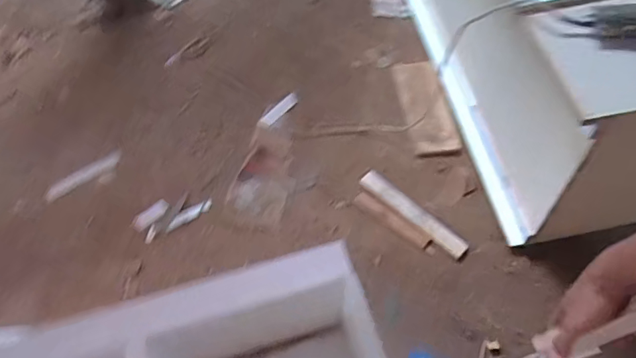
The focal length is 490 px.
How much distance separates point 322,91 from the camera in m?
1.823

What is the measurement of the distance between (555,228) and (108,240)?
1.419m

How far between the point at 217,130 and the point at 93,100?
497mm

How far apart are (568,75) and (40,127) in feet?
5.714

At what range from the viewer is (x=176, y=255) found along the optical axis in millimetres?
1458

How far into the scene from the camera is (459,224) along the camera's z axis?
58.32 inches

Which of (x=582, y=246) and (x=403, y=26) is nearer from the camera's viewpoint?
(x=582, y=246)

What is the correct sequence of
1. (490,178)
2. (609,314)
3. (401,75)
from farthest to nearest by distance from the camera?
1. (401,75)
2. (490,178)
3. (609,314)

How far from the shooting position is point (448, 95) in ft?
5.837

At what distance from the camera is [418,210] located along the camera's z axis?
1521 mm

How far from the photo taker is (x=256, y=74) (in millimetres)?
1859

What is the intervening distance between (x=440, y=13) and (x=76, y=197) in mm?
1468

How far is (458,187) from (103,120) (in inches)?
51.99

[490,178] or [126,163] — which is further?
[126,163]

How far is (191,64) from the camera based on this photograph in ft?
6.179

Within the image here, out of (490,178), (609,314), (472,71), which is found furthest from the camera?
(490,178)

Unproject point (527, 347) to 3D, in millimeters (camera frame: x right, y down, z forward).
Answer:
(556, 447, 1297)

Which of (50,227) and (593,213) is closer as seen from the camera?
(593,213)

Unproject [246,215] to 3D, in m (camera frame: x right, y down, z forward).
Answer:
(-0.221, 0.111, 1.497)

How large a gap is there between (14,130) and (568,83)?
1817mm

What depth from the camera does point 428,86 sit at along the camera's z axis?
1.796 meters

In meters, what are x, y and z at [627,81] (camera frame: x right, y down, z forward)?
(0.641, -0.201, 1.011)

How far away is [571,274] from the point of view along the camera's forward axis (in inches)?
53.94
